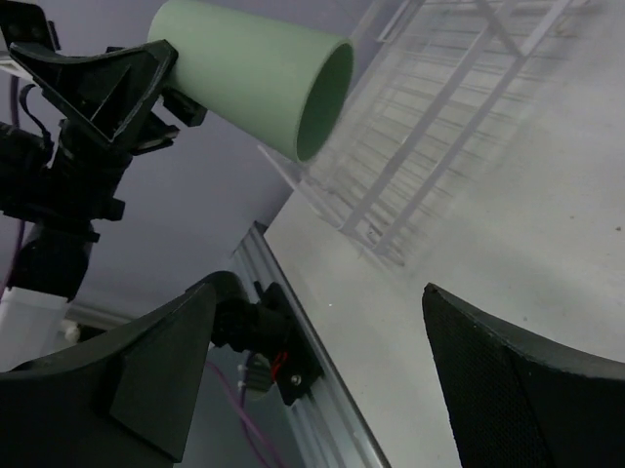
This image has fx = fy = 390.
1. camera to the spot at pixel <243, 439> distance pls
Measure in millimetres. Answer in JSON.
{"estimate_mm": 539}
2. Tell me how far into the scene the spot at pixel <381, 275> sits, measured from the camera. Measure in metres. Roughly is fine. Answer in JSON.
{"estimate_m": 0.47}
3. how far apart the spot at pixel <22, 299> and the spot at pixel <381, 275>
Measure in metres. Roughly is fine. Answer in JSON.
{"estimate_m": 0.37}
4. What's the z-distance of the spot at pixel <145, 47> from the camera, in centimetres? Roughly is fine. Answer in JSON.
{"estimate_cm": 24}
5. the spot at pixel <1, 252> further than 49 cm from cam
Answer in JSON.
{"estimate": true}
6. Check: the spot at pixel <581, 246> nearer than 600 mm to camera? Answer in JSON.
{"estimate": true}
